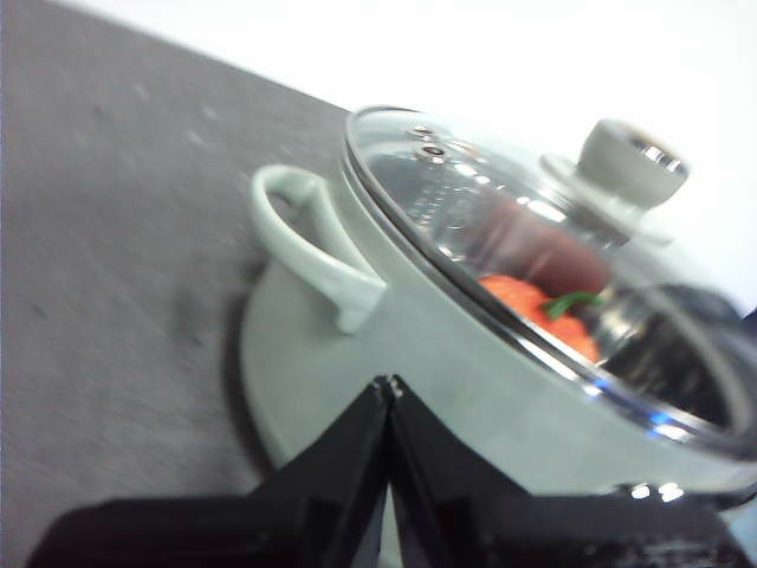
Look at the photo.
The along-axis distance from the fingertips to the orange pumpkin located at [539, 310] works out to 15 cm.
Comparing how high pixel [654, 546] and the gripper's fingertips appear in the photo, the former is lower.
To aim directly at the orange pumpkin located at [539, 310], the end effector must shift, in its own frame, down.
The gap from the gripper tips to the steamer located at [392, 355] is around 5 cm.
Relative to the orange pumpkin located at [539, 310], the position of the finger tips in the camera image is lower.
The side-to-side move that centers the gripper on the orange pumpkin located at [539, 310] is 8 cm right.
